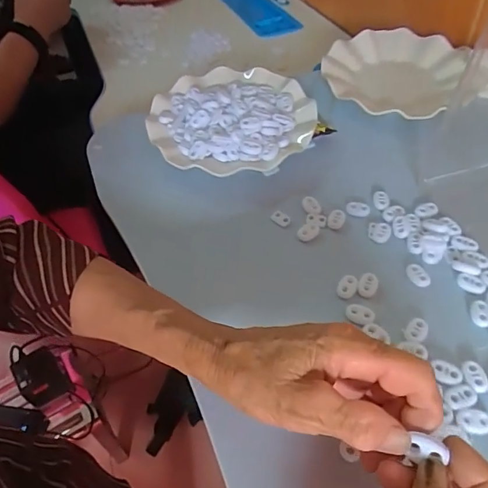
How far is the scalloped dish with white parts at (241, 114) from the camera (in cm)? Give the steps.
Opposite edges: (145, 120), (317, 120)
True span: about 18.8 cm
Apparent span = 317 - 145 = 172 px
Focal length: about 440 px
Distance = focal length * true span / apparent span = 440 * 18.8 / 172 = 48.1 cm
